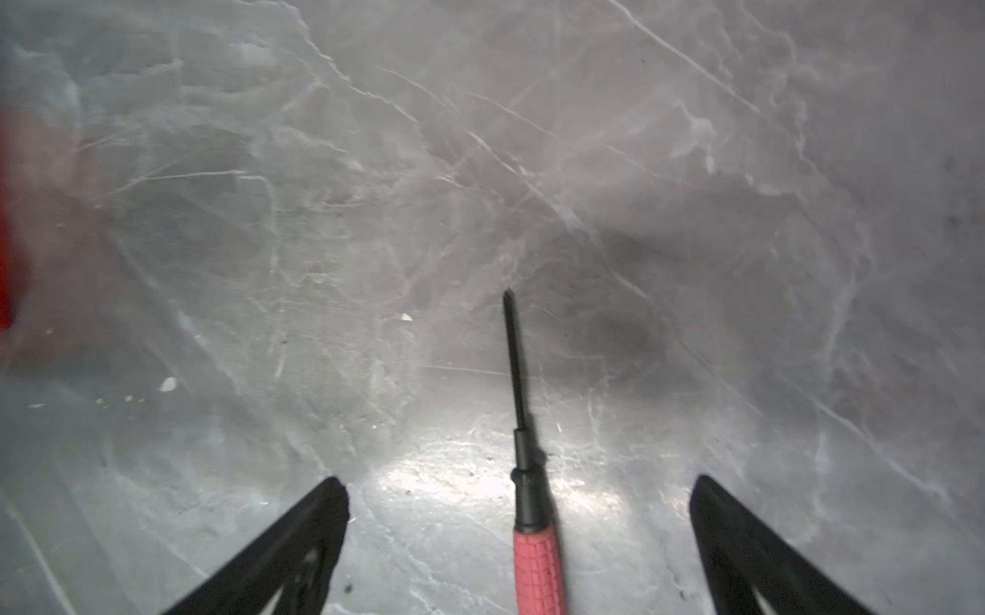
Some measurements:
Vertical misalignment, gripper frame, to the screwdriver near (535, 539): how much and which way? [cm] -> Down by 7.5 centimeters.
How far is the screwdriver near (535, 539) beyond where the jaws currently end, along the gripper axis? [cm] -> 3.4 centimeters.
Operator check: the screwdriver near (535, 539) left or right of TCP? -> Right.
